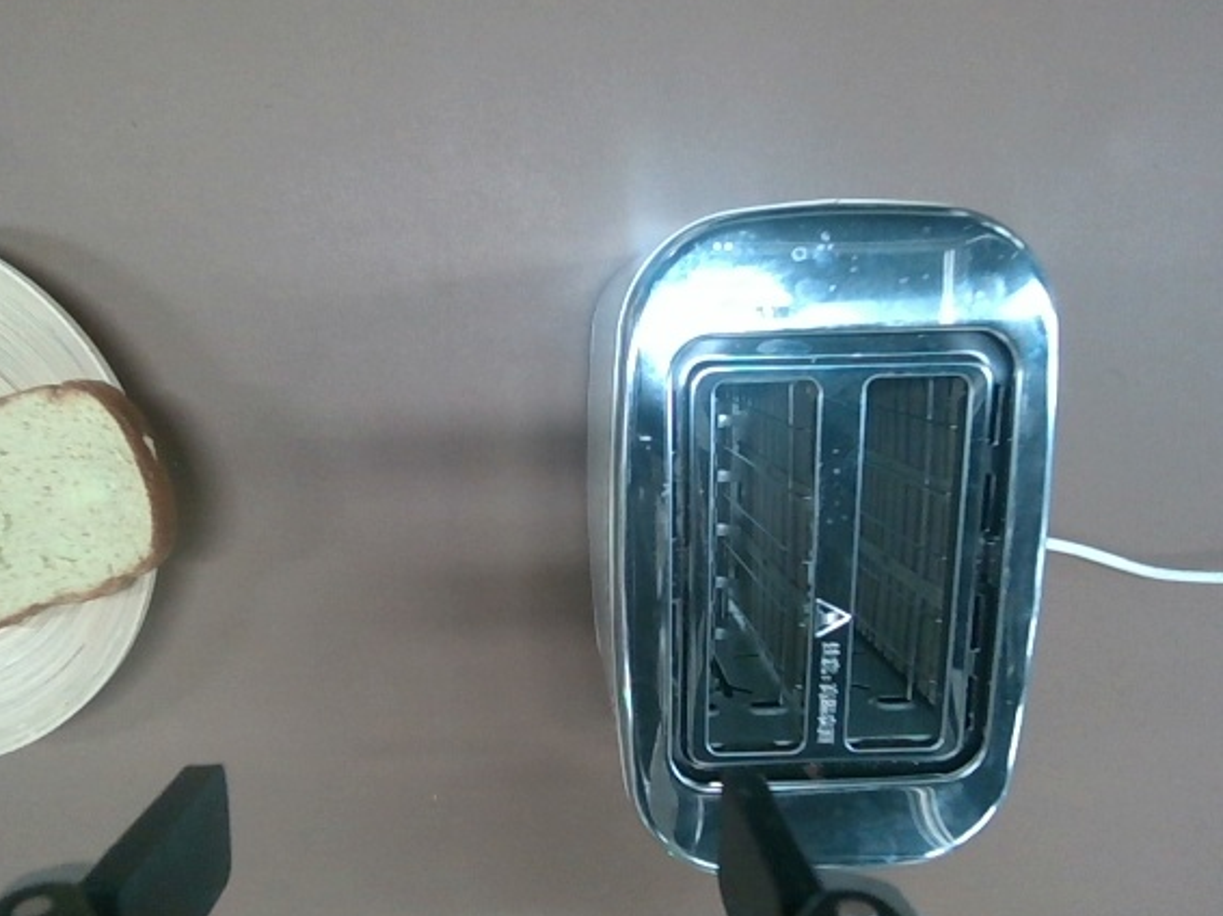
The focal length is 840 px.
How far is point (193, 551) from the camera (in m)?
0.486
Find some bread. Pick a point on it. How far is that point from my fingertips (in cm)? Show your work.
Where the fingertips would meet: pixel (482, 791), depth ≈ 16.4 cm
Bread: pixel (44, 485), depth ≈ 43.0 cm
Ahead = object depth - fingertip depth = 43.0 - 16.4 = 26.6 cm
Right of the fingertips ≈ -24.5 cm
Down from the fingertips ≈ -6.1 cm
Total distance = √(ahead² + right² + down²) = √(26.6² + (-24.5)² + (-6.1)²) = 36.7 cm
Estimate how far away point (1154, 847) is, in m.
0.523
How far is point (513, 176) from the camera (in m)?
0.444
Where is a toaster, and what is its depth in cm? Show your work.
Pixel: (822, 376)
Opposite edges: (823, 204), (823, 863)
Span in the image = 863 - 204 = 659 px
Real span ≈ 24.3 cm
Depth = focal length · real span / span in the image = 840 · 24.3 / 659 = 31.0 cm
